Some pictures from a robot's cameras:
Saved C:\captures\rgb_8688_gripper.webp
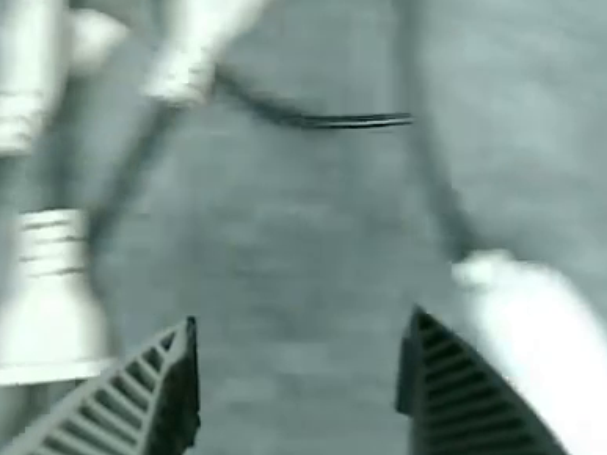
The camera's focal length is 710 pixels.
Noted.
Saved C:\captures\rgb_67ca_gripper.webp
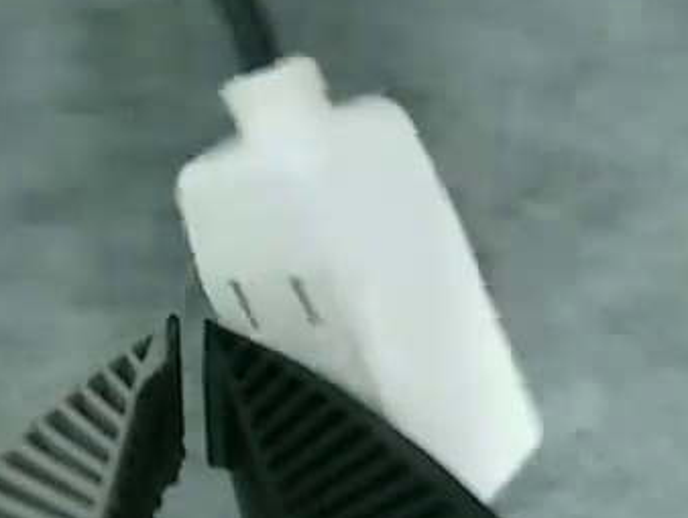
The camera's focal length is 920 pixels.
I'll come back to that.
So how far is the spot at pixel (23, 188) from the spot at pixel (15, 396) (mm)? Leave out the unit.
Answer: 31
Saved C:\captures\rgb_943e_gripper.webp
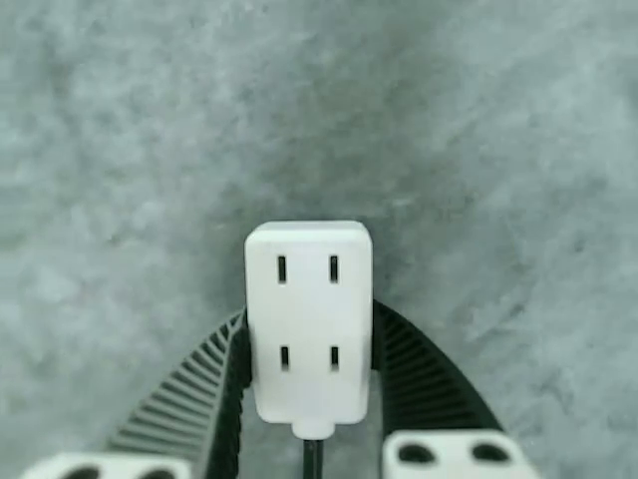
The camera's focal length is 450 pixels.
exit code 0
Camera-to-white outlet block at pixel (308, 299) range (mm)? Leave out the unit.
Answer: 98
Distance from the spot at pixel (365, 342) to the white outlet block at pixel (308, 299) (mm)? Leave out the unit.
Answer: 16
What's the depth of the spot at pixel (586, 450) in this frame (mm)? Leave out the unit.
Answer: 127
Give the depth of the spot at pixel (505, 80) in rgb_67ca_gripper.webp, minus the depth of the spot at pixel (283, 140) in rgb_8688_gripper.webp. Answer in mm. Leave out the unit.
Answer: -38
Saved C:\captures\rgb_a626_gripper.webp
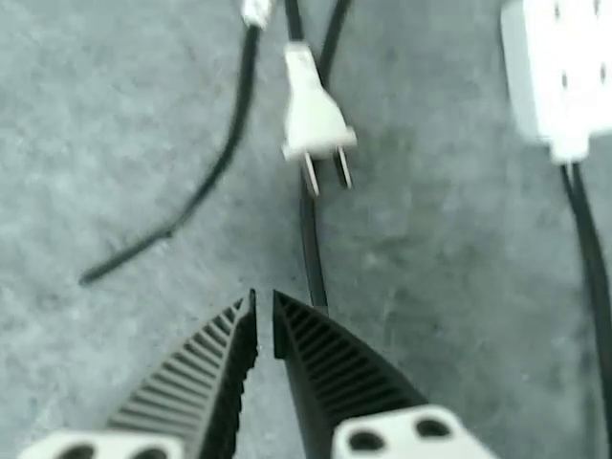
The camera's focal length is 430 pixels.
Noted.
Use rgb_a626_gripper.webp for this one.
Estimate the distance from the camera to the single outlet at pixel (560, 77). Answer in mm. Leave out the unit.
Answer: 138
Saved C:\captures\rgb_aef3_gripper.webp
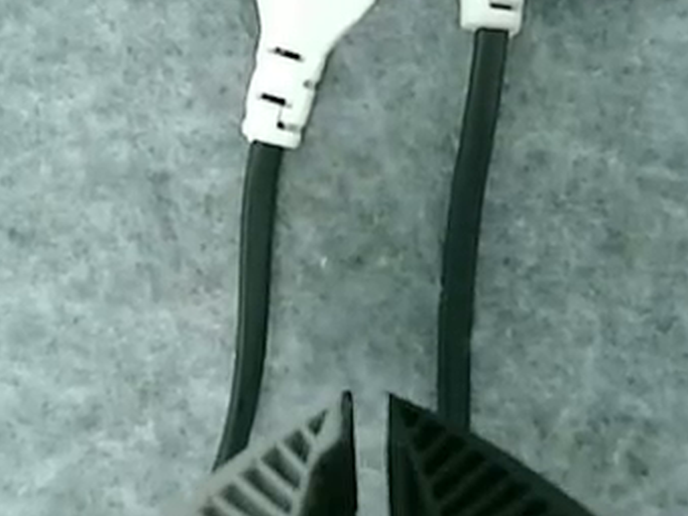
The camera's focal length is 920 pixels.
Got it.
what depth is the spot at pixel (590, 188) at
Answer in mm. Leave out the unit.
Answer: 123
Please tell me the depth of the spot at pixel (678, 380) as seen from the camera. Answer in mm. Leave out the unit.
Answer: 125
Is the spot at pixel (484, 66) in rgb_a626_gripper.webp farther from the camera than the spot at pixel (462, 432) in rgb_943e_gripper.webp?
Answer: yes
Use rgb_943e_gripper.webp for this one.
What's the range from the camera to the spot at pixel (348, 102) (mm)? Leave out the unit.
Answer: 97
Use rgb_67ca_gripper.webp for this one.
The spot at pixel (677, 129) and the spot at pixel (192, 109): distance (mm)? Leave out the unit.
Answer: 62
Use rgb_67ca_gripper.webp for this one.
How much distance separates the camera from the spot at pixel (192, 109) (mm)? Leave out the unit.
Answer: 114
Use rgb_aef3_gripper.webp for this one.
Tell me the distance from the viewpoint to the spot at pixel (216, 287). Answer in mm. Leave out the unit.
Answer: 128
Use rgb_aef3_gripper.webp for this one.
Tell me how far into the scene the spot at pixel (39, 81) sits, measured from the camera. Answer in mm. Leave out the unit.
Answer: 127
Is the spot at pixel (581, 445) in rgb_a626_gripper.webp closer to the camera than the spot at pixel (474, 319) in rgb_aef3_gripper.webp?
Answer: no
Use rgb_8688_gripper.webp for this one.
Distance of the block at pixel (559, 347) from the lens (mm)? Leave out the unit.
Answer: 170
